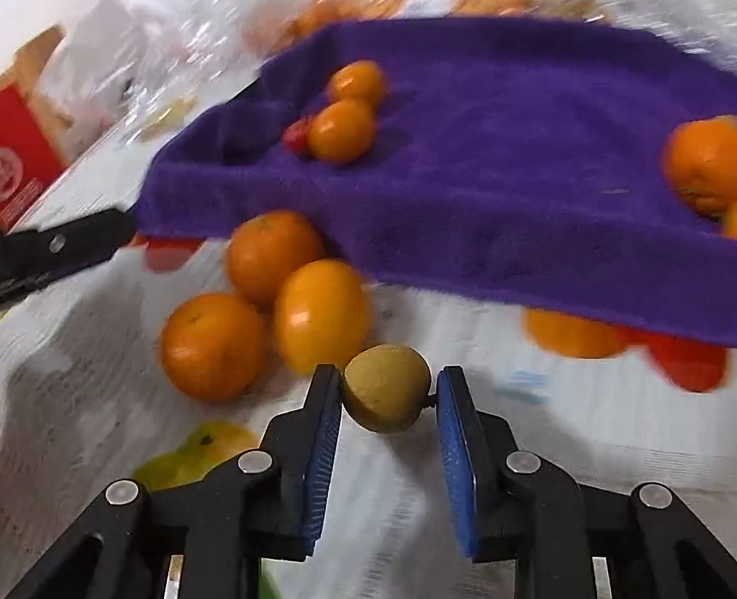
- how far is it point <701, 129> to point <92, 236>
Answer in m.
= 0.255
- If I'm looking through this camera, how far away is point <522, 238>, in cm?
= 13.7
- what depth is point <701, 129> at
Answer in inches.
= 5.2
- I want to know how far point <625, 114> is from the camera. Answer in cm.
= 20.0
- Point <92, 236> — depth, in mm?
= 155
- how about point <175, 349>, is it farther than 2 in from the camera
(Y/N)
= Y.
